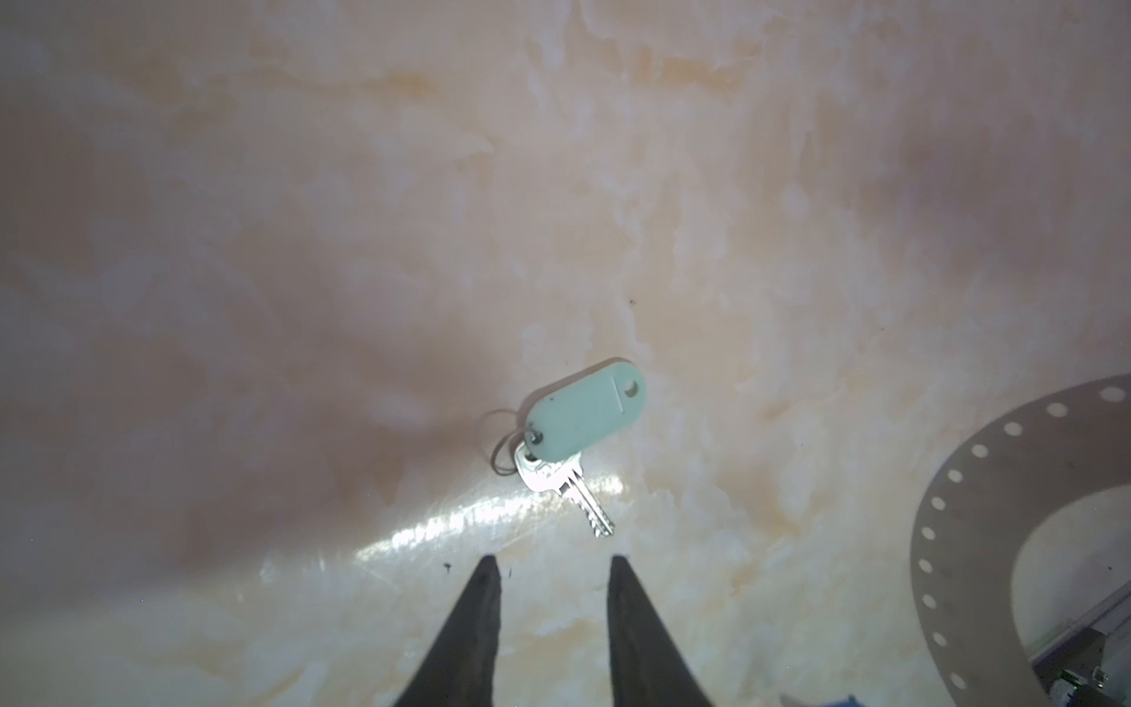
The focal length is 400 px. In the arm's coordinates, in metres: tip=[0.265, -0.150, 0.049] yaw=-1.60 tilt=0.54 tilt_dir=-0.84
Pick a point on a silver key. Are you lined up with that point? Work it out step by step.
Silver key: pixel (560, 484)
Going straight down, the gripper lands at: (503, 498)
Gap right in the image ≈ 0.021 m
Gap up in the image ≈ 0.002 m
Image right, in the arm's axes = (cos(yaw), sin(yaw)) = (cos(-1.60), sin(-1.60)) = (-0.029, -1.000)
Image up, in the arm's axes = (-sin(yaw), cos(yaw)) = (1.000, -0.029)
Move = gap right × image right + gap up × image up = 0.021 × (-0.029, -1.000) + 0.002 × (1.000, -0.029) = (0.001, -0.021) m
Target = tip + move = (0.265, -0.150) + (0.001, -0.021) = (0.266, -0.171) m
Length of the move = √(0.001² + (-0.021)²) = 0.021 m
Lined up (within 0.02 m)? 0.021 ≥ 0.02, so no
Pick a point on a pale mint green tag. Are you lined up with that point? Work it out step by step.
Pale mint green tag: pixel (584, 413)
Going straight down, the gripper lands at: (503, 498)
Gap right in the image ≈ 0.029 m
Gap up in the image ≈ 0.025 m
Image right, in the arm's axes = (cos(yaw), sin(yaw)) = (cos(-1.60), sin(-1.60)) = (-0.029, -1.000)
Image up, in the arm's axes = (-sin(yaw), cos(yaw)) = (1.000, -0.029)
Move = gap right × image right + gap up × image up = 0.029 × (-0.029, -1.000) + 0.025 × (1.000, -0.029) = (0.024, -0.030) m
Target = tip + move = (0.265, -0.150) + (0.024, -0.030) = (0.289, -0.180) m
Length of the move = √(0.024² + (-0.030)²) = 0.038 m
Lined up (within 0.02 m)? 0.038 ≥ 0.02, so no
